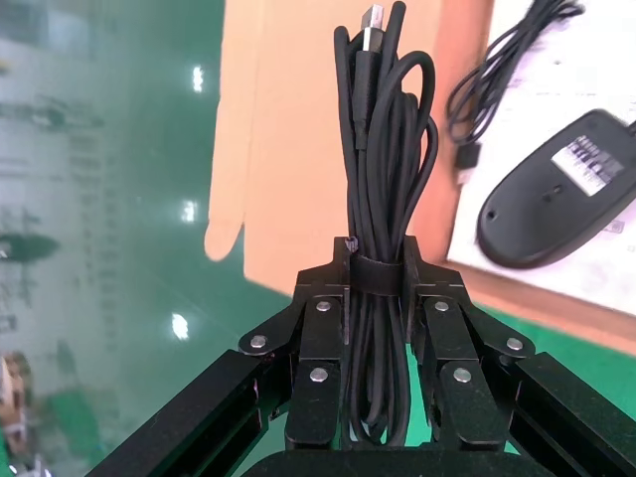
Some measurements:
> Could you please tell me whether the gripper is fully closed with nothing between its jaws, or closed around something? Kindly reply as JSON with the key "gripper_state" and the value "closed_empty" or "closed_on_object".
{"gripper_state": "closed_on_object"}
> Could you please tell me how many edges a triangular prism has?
Nine edges
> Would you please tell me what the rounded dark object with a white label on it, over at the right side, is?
It appears to be a computer mouse lying upside down.
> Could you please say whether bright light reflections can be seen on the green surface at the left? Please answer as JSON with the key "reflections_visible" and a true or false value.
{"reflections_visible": true}
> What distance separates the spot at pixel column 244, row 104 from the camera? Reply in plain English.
The spot at pixel column 244, row 104 sits about 43.8 centimetres away.
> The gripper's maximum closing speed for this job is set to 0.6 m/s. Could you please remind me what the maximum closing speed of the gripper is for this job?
The maximum closing speed of the gripper is 0.6 m/s.
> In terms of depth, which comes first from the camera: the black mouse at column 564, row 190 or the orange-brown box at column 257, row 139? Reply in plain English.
The black mouse is nearer.
